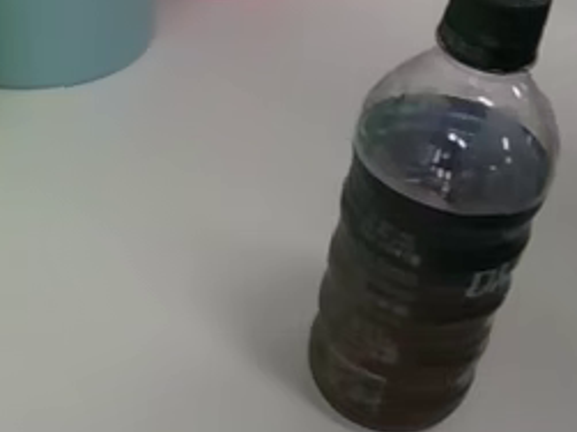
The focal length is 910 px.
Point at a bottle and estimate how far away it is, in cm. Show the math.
Pixel: (442, 189)
Endpoints: (352, 168), (529, 227)
Size in pixels = √((529 − 352)² + (227 − 168)²) = 187 px
True size ≈ 6.1 cm
Depth = focal length × true size ÷ size in pixels = 910 × 6.1 ÷ 187 = 29.7 cm
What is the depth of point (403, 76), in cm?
29.0
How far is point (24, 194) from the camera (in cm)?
44.0
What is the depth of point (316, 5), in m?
0.630
